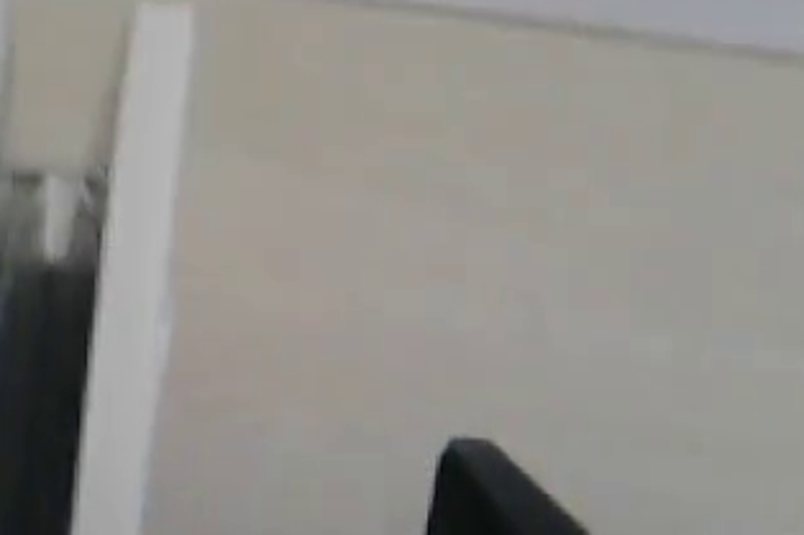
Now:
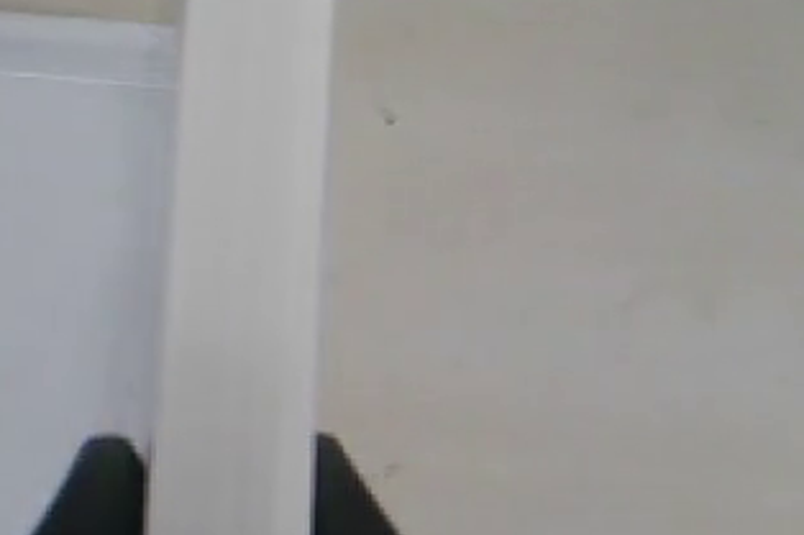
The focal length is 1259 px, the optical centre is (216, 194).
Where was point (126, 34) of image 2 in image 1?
out of view
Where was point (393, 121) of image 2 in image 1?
out of view
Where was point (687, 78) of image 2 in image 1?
out of view
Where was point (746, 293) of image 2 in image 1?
out of view
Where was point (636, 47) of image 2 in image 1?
out of view
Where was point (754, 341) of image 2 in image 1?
out of view
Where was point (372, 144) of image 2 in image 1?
out of view
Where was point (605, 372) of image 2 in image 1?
out of view
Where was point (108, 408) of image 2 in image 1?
out of view
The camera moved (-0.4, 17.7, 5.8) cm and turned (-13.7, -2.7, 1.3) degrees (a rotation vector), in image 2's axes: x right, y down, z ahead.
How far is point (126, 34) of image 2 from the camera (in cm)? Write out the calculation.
Match in image 1: out of view, so can't triangulate
Depth by eye ~ 34.5 cm
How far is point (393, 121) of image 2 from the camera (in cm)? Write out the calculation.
Match in image 1: out of view, so can't triangulate
Depth by eye ~ 35.7 cm
